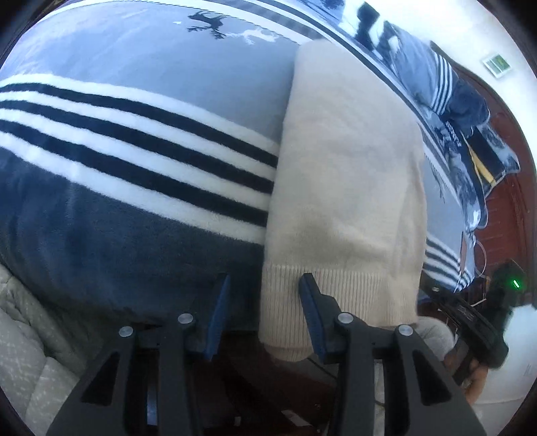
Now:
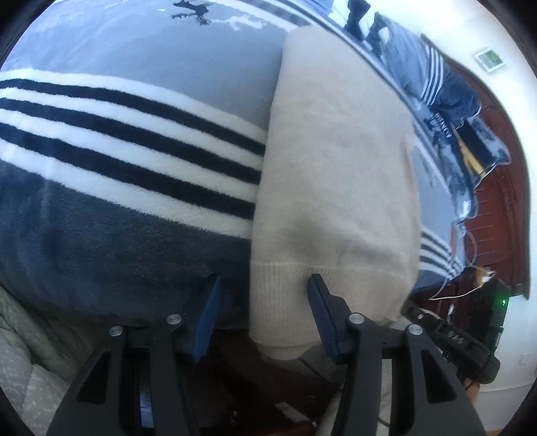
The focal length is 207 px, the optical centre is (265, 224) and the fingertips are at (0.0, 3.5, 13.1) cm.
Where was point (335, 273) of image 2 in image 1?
[339, 276]
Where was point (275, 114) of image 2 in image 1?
[287, 127]
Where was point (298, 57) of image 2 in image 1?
[309, 72]
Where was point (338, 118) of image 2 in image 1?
[348, 131]
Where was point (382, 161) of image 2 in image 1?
[389, 171]
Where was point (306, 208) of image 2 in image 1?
[314, 215]
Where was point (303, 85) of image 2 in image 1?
[314, 99]
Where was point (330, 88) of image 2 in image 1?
[340, 101]
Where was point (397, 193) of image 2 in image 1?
[404, 202]
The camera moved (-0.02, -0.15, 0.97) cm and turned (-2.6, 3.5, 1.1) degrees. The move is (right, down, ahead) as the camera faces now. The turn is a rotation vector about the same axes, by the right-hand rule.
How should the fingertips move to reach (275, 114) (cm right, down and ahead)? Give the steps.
Same point in image 1: (287, 127)
Lens distortion: too large to triangulate
Estimated depth ≈ 13.3 cm
Right of the camera ≈ 0.7 cm
Down from the camera ≈ -7.9 cm
Offset = (right, down, depth) - fingertips = (0.7, -7.9, 13.3) - (0.0, 3.5, 13.1) = (0.7, -11.4, 0.2) cm
Would closing now pinch that exact spot? no
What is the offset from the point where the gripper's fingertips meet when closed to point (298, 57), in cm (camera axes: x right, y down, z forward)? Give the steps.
Same point in image 1: (309, 72)
Lens distortion: too large to triangulate
Estimated depth ≈ 15.0 cm
Right of the camera ≈ 3.2 cm
Down from the camera ≈ -16.3 cm
Offset = (right, down, depth) - fingertips = (3.2, -16.3, 15.0) - (0.0, 3.5, 13.1) = (3.2, -19.8, 1.9) cm
Would closing now pinch that exact spot? no
